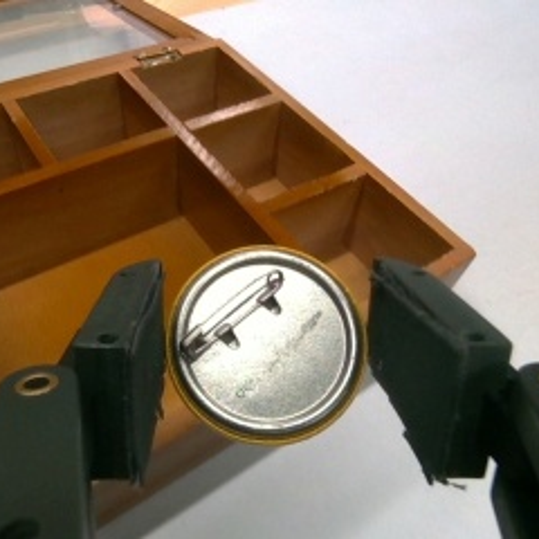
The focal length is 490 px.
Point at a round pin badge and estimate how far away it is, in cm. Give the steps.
Location: (266, 331)
Edges: (267, 248), (267, 443)
Span in the image = 443 − 248 = 195 px
True span ≈ 3.7 cm
Distance = focal length × true span ÷ span in the image = 490 × 3.7 ÷ 195 = 9.3 cm
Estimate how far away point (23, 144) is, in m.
0.233
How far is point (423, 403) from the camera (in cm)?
7.8
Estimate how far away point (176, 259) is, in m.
0.248
